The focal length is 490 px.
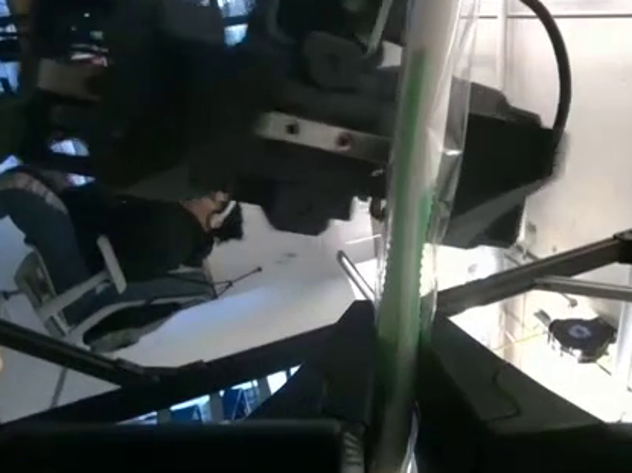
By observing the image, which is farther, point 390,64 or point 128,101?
point 390,64

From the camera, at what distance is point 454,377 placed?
6.8 cm

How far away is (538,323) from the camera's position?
314.7cm

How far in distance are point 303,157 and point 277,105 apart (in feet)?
0.065

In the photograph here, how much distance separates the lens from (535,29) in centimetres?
269.2

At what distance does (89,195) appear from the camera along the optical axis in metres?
2.103

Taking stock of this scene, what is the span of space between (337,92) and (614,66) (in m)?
2.574

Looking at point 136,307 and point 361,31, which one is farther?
point 136,307

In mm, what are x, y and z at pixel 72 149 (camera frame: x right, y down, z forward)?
(-79, -28, 164)

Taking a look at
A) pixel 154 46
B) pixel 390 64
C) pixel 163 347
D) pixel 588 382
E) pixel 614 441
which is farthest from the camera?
pixel 163 347

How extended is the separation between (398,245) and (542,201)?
3207 mm

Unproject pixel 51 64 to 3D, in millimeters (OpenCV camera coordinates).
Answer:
(-79, -51, 152)

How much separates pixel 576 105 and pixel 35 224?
261.9 centimetres

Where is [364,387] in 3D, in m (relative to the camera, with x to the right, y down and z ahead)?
(0.007, 0.020, 0.065)

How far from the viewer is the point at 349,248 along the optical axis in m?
4.954

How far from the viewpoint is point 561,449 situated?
3.9cm

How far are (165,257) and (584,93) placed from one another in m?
2.199

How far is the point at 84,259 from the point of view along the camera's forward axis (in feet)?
6.970

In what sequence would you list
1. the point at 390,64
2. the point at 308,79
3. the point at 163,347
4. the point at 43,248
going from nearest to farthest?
1. the point at 308,79
2. the point at 390,64
3. the point at 43,248
4. the point at 163,347

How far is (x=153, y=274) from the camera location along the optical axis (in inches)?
85.98

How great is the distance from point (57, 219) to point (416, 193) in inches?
89.57

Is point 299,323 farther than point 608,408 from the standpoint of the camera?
Yes

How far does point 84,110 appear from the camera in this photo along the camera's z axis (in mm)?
158
